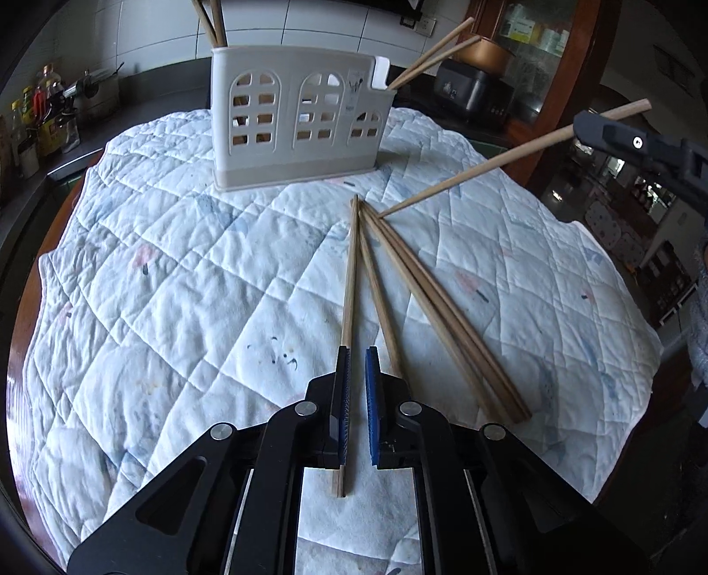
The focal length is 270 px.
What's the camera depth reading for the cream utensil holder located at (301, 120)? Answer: 21.6 centimeters
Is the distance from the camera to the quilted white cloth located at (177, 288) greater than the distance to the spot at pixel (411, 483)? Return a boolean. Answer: true
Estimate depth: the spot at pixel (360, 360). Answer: 15.7 centimeters
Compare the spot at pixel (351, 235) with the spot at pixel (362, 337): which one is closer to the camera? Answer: the spot at pixel (362, 337)
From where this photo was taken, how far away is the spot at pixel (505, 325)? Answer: 19.8 centimeters
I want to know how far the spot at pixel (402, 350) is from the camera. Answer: 16.6 centimeters
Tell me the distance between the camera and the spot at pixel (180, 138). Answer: 31.1 centimeters
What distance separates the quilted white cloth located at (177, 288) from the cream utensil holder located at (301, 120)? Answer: 18.1 centimeters
